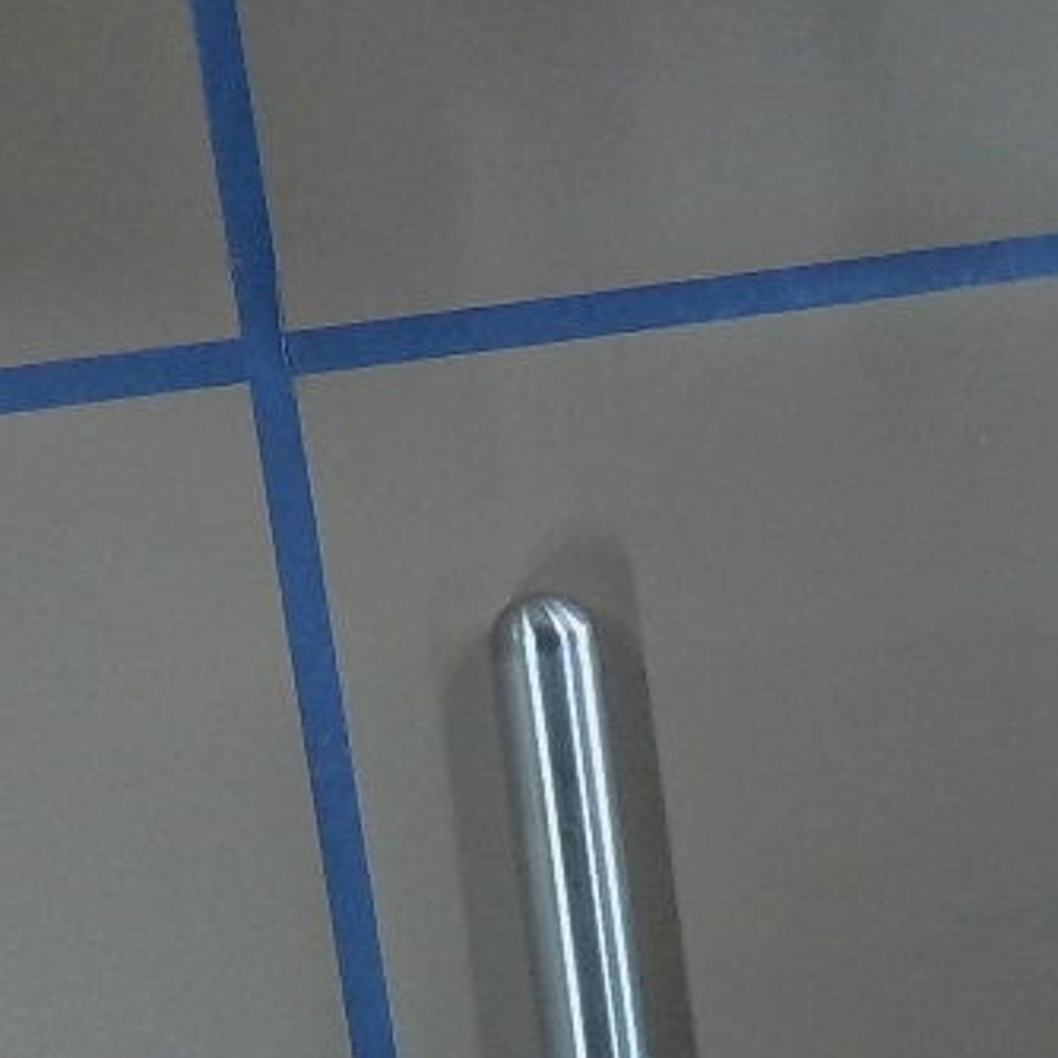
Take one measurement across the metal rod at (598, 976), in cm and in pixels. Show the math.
Physical size ≈ 2.1 cm
Edge pixels: (541, 984), (635, 972)
Size in pixels = √((635 - 541)² + (984 - 972)²) = 95 px
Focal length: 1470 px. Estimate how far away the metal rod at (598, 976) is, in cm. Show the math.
Distance = focal length · physical size / size in pixels = 1470 · 2.1 / 95 = 32.5 cm
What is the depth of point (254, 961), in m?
0.332
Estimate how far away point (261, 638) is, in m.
0.327
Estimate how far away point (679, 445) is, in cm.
33.3
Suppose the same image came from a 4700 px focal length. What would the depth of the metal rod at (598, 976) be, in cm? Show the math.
Distance = focal length · physical size / size in pixels = 4700 · 2.1 / 95 = 103.9 cm
